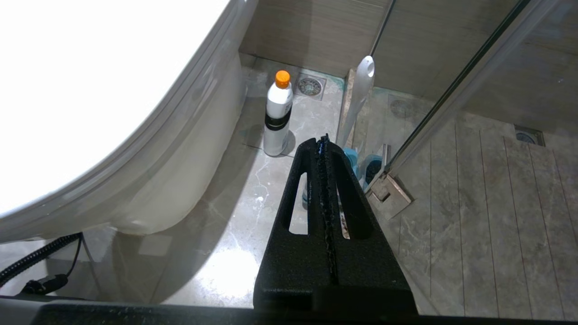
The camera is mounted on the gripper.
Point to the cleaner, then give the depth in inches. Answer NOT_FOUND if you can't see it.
(276, 115), 26.2 in
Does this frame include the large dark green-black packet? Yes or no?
no
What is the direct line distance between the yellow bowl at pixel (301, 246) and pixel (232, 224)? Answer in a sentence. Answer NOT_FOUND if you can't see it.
NOT_FOUND
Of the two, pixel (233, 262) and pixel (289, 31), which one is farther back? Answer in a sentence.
That would be pixel (289, 31).
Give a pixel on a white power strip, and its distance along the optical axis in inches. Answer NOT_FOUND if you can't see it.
NOT_FOUND
